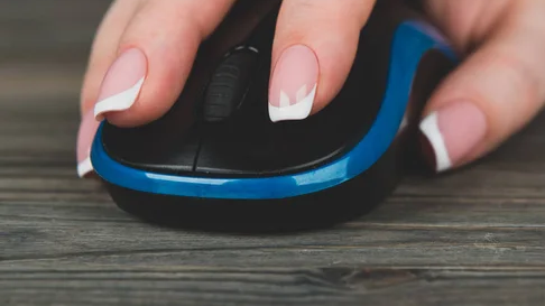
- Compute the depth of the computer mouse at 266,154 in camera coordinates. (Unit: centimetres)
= 23.9
